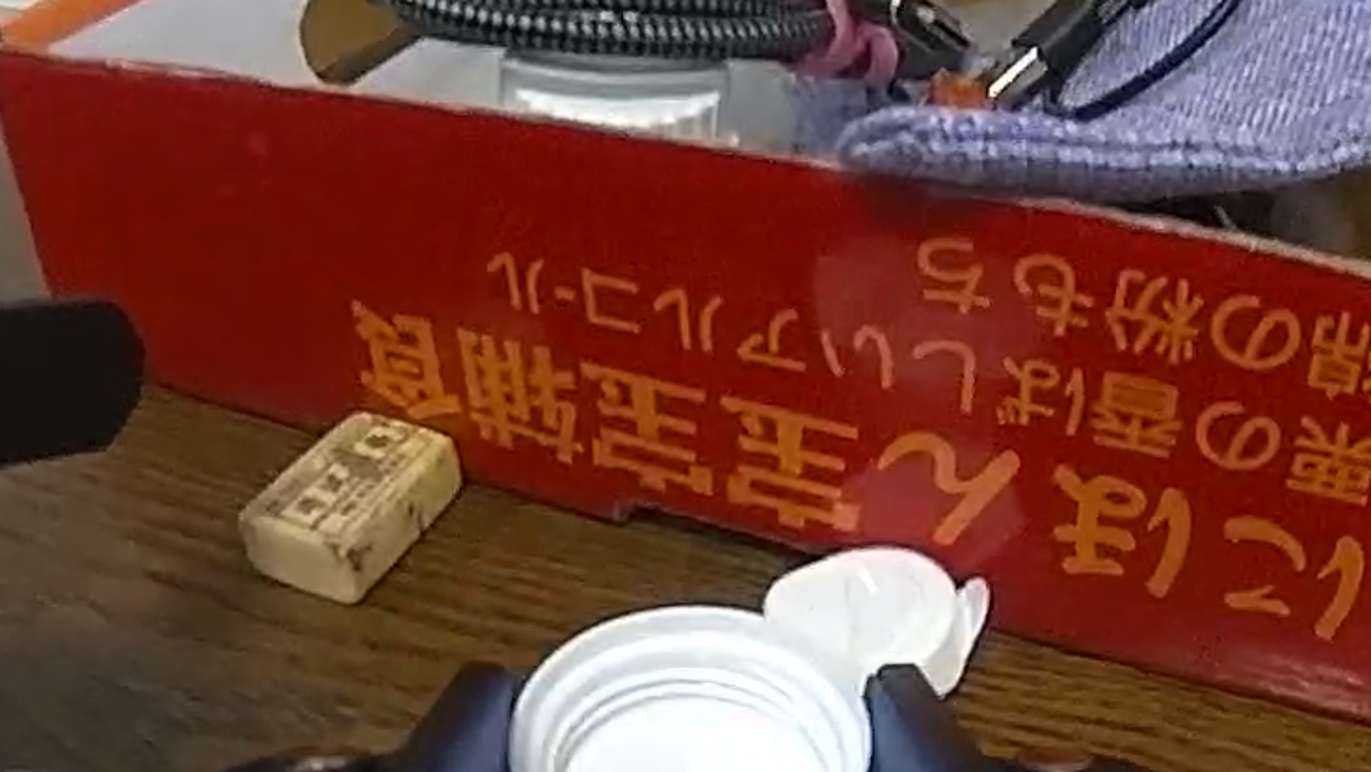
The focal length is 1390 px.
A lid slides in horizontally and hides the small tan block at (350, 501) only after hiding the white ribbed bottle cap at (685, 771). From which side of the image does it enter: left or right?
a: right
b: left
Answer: a
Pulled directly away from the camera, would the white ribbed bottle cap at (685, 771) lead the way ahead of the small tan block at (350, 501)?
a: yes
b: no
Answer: b
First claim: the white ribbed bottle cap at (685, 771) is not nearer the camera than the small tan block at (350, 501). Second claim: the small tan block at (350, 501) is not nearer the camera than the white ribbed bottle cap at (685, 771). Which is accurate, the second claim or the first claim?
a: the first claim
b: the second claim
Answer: b
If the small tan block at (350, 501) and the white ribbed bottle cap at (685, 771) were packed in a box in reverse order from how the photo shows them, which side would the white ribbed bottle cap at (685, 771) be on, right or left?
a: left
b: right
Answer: a
